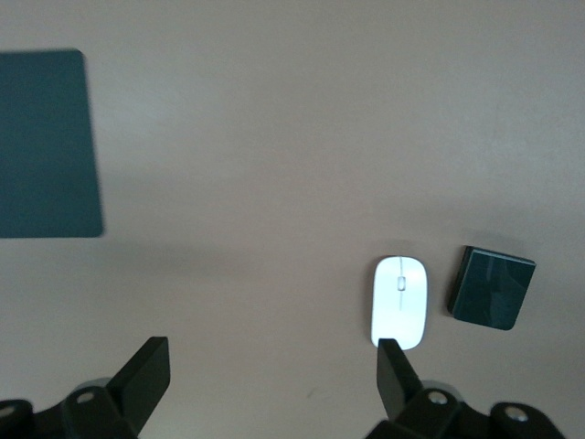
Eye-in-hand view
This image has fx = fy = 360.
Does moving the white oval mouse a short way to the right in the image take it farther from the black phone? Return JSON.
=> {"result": "no"}
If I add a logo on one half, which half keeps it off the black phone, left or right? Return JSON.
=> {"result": "left"}
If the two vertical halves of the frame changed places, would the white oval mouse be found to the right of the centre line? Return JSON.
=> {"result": "no"}
